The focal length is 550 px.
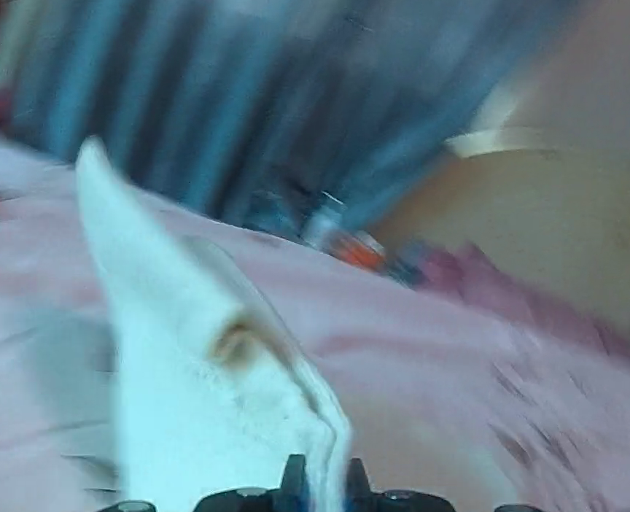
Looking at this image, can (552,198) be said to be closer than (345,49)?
No

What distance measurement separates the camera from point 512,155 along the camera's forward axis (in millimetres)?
1714

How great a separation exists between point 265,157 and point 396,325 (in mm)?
1149

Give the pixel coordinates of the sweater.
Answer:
(194,371)

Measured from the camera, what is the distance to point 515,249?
1854mm

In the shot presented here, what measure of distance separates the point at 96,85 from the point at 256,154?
1.740 ft

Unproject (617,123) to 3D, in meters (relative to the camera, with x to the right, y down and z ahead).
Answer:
(1.070, -0.514, 1.696)

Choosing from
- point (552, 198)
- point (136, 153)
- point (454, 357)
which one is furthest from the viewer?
point (552, 198)

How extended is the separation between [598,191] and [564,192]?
5.81 inches

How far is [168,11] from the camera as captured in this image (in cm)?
140.8

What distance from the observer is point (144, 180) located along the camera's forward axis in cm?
162.6

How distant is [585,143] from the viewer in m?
1.72

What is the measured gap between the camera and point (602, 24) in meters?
1.54

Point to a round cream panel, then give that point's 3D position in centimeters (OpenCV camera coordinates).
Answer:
(595, 225), at (104.1, -14.4, 183.6)

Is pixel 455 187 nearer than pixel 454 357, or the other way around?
pixel 454 357

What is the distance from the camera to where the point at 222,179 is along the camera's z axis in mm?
1622

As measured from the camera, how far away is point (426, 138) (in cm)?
161.8

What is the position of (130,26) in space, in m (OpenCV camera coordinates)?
(-0.524, -0.677, 1.405)

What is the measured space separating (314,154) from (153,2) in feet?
2.22
